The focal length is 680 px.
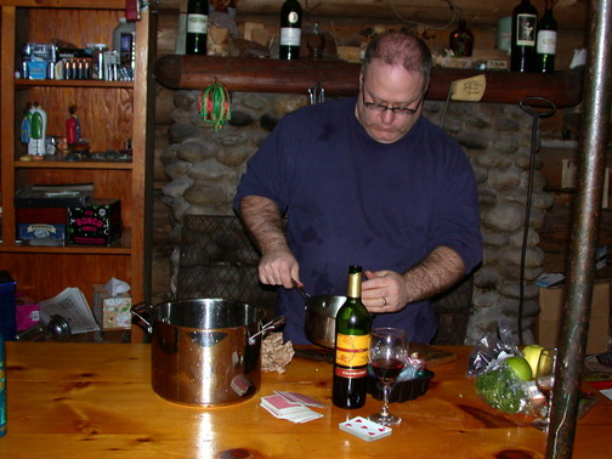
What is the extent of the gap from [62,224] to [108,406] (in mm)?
2032

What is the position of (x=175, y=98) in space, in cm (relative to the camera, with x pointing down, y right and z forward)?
(-65, -65, 341)

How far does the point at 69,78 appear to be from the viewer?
3.26 metres

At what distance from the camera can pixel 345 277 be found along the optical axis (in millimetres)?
2256

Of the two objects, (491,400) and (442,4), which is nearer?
(491,400)

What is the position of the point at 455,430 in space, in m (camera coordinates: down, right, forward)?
(0.42, 0.31, 1.41)

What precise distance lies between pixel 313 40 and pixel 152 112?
2.99 feet

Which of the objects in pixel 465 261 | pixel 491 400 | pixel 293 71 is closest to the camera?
pixel 491 400

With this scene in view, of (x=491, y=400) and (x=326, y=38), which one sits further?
(x=326, y=38)

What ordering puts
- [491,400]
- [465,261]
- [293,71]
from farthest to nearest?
[293,71]
[465,261]
[491,400]

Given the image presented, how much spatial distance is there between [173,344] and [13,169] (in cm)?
224

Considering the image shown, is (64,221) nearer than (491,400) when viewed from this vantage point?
No

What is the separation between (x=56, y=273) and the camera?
368 centimetres

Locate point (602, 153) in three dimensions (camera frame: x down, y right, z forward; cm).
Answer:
(-8, 30, 68)

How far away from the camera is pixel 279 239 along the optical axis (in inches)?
82.8

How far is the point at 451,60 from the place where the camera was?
340 cm

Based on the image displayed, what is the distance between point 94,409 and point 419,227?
121cm

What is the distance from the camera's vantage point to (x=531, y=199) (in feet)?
11.5

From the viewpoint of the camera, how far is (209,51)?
334 centimetres

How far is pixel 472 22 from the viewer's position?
12.0 ft

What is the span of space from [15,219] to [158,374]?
214 cm

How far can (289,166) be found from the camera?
7.64ft

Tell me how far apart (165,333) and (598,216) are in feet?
3.08
